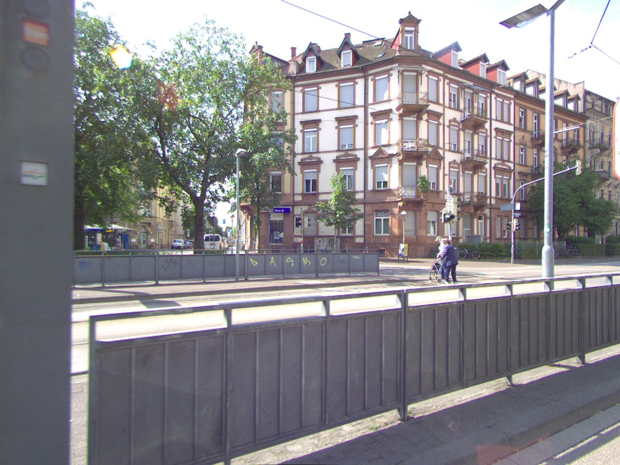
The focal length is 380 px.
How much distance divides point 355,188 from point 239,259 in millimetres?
22349

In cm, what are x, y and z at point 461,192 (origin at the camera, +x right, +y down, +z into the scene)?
(1364, -346, 3507)

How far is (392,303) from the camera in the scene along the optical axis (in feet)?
29.0

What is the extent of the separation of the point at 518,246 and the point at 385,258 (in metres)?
12.8

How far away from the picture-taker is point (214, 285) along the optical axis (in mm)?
10404

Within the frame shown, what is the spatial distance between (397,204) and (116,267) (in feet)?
81.2

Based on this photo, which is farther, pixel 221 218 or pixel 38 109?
pixel 221 218

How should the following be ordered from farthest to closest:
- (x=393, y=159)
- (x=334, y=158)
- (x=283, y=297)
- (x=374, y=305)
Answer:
(x=334, y=158)
(x=393, y=159)
(x=283, y=297)
(x=374, y=305)

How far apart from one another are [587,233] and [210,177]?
43.6 m

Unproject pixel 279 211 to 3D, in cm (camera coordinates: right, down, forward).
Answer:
(-290, -185, 3556)

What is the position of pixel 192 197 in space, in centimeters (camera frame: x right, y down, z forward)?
(-661, -191, 2126)

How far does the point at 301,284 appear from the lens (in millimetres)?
11603

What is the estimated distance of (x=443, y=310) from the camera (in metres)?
7.90

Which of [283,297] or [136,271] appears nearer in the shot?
[283,297]

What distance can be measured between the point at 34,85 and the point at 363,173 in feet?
107

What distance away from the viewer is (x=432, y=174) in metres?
33.0

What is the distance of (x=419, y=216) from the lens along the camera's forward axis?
31922 mm

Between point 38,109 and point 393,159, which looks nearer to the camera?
point 38,109

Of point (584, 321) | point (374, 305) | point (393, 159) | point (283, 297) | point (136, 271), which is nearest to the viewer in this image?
point (584, 321)

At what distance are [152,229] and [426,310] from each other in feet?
212

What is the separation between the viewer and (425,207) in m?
32.6

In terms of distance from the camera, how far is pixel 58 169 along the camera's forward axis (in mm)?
1692

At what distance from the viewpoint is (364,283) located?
12.6 metres
